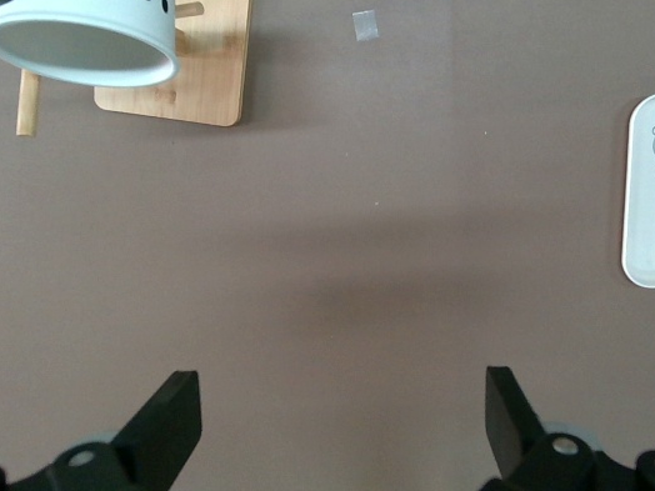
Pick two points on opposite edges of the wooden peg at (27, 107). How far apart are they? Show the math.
Real size ≈ 4.0 cm
Edges: (26, 135), (30, 72)
Size in pixels = √((30 − 26)² + (135 − 72)²) = 63 px
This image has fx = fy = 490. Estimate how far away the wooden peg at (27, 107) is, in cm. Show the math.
Distance from the camera = focal length × real size / size in pixels = 490 × 4.0 / 63 = 31.1 cm
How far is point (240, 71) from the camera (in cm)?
52.0
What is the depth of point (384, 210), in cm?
54.9
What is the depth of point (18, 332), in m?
0.581
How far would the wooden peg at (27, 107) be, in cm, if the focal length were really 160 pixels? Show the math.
Distance from the camera = focal length × real size / size in pixels = 160 × 4.0 / 63 = 10.2 cm
